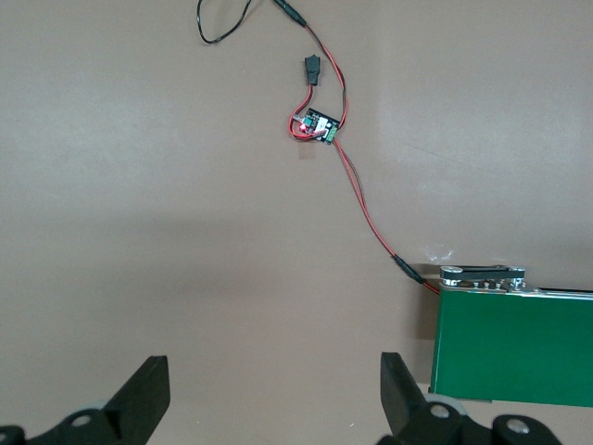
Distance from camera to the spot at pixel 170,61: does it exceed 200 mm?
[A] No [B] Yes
[B] Yes

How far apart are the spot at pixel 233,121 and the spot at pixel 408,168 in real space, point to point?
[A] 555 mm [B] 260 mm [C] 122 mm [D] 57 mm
[B] 260 mm

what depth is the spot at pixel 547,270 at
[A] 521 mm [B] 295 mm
[A] 521 mm

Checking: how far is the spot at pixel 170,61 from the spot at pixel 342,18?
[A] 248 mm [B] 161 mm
[A] 248 mm

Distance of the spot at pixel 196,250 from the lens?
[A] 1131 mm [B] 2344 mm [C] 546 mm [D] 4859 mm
[C] 546 mm

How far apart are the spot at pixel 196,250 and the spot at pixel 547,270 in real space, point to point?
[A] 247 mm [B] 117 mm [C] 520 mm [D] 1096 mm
[C] 520 mm

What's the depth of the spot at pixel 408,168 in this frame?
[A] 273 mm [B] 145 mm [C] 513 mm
[C] 513 mm

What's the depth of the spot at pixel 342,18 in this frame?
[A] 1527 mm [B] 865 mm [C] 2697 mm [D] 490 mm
[D] 490 mm

